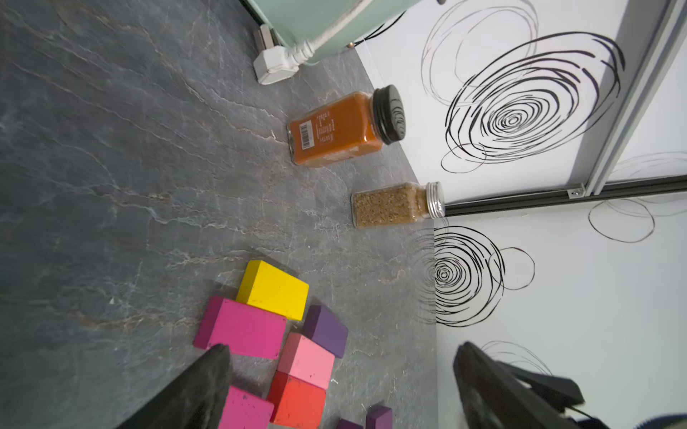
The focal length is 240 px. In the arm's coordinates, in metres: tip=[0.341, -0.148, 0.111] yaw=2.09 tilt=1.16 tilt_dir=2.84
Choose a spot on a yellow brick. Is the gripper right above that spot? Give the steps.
Yellow brick: pixel (273, 291)
Spot straight below the gripper: (196, 324)
Offset right in the picture ≈ 0.050 m
Offset up in the picture ≈ 0.015 m
Picture right, in the arm's axes = (cos(yaw), sin(yaw)) = (cos(2.09), sin(2.09)) = (-0.496, 0.868)
Picture up, in the arm's axes = (-sin(yaw), cos(yaw)) = (-0.868, -0.496)
Move = offset right · picture right + offset up · picture up = 0.050 · (-0.496, 0.868) + 0.015 · (-0.868, -0.496) = (-0.038, 0.036) m
Target = tip + move = (0.341, -0.148) + (-0.038, 0.036) = (0.303, -0.112) m
Distance to move = √((-0.038)² + 0.036²) = 0.052 m
Lined up (within 0.02 m)? 0.052 ≥ 0.02, so no
